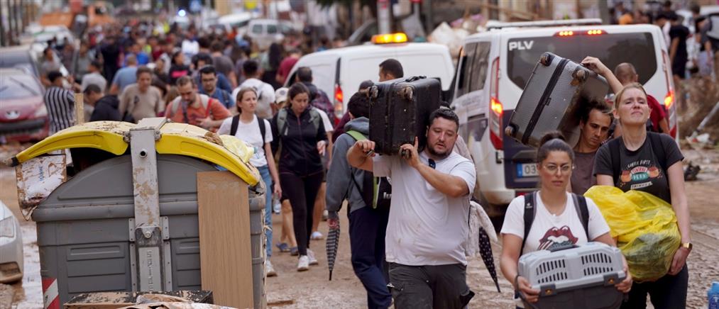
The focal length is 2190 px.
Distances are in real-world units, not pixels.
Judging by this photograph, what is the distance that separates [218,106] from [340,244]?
200 centimetres

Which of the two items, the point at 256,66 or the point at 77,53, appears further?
the point at 77,53

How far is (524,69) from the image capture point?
67.7ft

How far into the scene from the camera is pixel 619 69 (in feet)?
53.5

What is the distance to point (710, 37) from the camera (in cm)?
4350

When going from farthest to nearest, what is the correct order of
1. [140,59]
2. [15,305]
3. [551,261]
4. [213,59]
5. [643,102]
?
[140,59], [213,59], [15,305], [643,102], [551,261]

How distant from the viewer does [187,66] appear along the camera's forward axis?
36.0 meters

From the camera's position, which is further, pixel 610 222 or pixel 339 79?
pixel 339 79

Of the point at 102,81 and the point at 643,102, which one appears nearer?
the point at 643,102

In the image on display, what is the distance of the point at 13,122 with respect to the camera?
40.3 meters

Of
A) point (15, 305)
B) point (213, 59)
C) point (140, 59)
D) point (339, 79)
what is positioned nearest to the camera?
point (15, 305)

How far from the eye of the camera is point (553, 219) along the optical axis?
378 inches

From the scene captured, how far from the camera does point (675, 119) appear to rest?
824 inches

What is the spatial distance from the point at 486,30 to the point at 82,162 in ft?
35.5

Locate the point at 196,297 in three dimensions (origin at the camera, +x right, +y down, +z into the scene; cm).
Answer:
(-87, 76, 1166)

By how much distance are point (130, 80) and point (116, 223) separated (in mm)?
23832

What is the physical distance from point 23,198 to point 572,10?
35351mm

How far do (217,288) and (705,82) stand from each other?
22798 mm

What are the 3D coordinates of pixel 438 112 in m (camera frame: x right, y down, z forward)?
(0.41, -0.22, 11.32)

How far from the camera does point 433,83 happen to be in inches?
460

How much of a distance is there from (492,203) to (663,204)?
34.6ft

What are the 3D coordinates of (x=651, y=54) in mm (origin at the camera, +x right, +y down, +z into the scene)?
(2786, -959, 20875)

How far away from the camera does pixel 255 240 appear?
12289 millimetres
